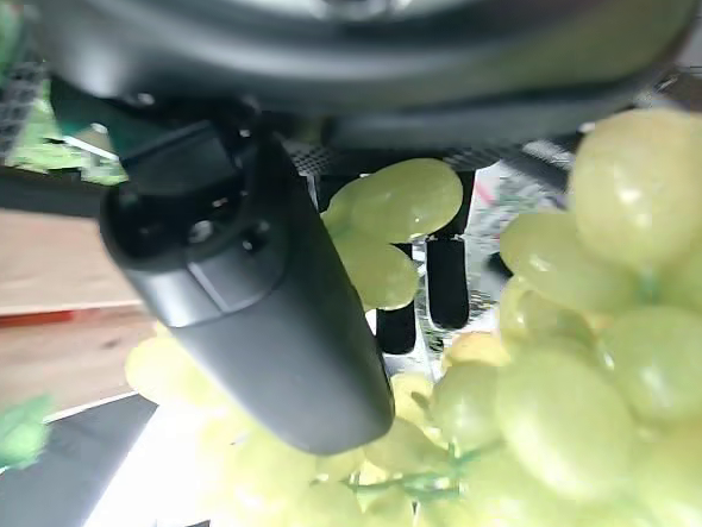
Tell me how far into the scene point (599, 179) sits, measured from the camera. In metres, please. It's roughly 0.074 metres from the lens.
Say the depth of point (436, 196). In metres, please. I'd estimate 0.098 metres.
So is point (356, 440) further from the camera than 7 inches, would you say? No
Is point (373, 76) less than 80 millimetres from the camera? Yes
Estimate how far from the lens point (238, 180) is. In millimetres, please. Roughly 57 millimetres from the viewpoint.
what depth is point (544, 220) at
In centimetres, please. It's 8.9 centimetres away.
